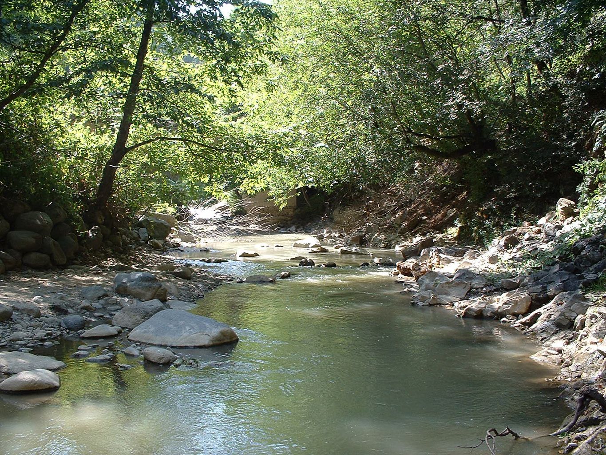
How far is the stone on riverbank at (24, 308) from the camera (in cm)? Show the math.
Opposite edges: (12, 304), (41, 314)
Physical size ~ 40.8 cm
Apparent size = sqrt((41 - 12)**2 + (314 - 304)**2) = 31 px
Focal length ~ 530 px
Depth = focal length * physical size / apparent size = 530 * 40.8 / 31 = 697.5 cm
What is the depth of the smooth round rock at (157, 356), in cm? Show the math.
Opposite edges: (141, 352), (176, 359)
Physical size ~ 39.5 cm
Apparent size = sqrt((176 - 141)**2 + (359 - 352)**2) = 36 px
Depth = focal length * physical size / apparent size = 530 * 39.5 / 36 = 581.5 cm
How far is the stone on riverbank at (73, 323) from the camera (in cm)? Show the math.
Opposite edges: (60, 322), (86, 322)
Physical size ~ 33.4 cm
Apparent size = 86 - 60 = 26 px
Depth = focal length * physical size / apparent size = 530 * 33.4 / 26 = 680.8 cm
